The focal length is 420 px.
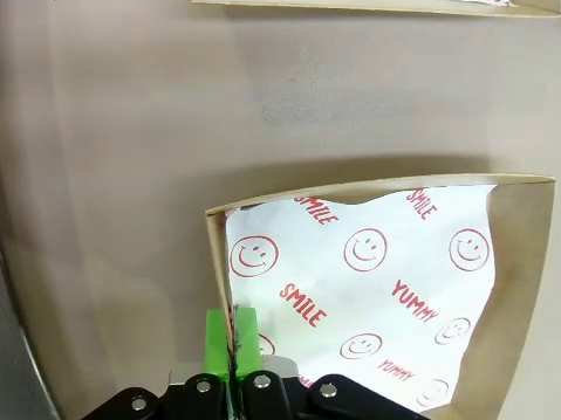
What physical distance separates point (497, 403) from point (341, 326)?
0.299 ft

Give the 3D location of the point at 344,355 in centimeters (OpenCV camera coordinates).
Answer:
(2.8, 6.1, 17.0)

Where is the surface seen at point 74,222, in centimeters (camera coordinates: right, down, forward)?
(-7.7, 0.5, 14.6)

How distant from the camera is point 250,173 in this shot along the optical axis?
0.150 m

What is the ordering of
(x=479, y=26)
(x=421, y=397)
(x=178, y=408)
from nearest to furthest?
(x=178, y=408) → (x=479, y=26) → (x=421, y=397)

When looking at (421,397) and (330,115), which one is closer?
(330,115)

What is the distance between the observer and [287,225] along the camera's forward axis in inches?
5.84

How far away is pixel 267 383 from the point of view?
0.100 metres

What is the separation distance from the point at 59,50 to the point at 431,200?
147mm

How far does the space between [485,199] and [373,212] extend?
0.051m

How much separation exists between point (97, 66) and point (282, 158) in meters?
0.073

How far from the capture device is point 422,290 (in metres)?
0.166

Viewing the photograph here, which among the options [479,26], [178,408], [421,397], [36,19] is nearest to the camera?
[178,408]

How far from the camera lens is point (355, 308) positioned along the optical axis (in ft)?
0.535

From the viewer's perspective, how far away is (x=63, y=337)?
6.27 inches

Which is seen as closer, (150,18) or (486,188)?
(150,18)

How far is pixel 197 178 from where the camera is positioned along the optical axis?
0.148 metres

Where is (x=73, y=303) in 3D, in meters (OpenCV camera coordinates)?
(-0.084, 0.039, 0.155)

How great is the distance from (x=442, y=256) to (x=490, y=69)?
7.8 centimetres

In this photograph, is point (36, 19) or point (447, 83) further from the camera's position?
point (447, 83)

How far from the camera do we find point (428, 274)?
164 millimetres

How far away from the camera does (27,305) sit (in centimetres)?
15.3
